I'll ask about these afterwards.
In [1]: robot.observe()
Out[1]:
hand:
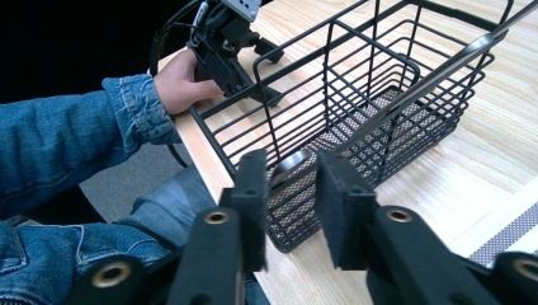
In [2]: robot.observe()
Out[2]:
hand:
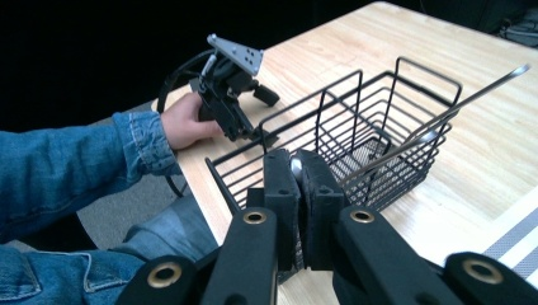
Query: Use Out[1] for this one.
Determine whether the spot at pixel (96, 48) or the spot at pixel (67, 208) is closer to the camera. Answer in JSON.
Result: {"answer": "spot at pixel (67, 208)"}
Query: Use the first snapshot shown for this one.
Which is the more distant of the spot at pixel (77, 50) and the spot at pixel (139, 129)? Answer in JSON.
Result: {"answer": "spot at pixel (77, 50)"}
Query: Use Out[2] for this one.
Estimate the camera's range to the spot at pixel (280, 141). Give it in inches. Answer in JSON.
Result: {"answer_in": 16.5}
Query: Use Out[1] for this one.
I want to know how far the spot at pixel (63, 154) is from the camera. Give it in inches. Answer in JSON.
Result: {"answer_in": 13.6}
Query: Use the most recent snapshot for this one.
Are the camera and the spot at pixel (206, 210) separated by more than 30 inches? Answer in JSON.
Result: {"answer": false}
